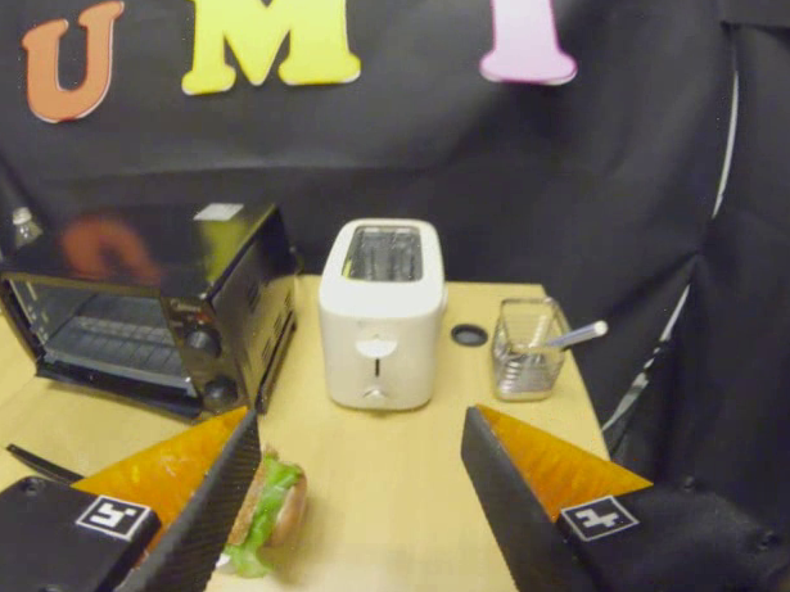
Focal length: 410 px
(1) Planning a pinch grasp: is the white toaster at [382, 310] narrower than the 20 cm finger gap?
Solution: yes
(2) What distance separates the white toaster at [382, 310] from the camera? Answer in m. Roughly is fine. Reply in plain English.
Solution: The white toaster at [382, 310] sits 0.38 m from the camera.
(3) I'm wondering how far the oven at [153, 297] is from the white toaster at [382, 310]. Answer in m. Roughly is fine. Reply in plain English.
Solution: As the crow flies, the white toaster at [382, 310] to the oven at [153, 297] is 0.21 m.
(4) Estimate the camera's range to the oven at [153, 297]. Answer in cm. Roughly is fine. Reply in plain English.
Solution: From the viewpoint of this photo, the oven at [153, 297] is 34 cm away.
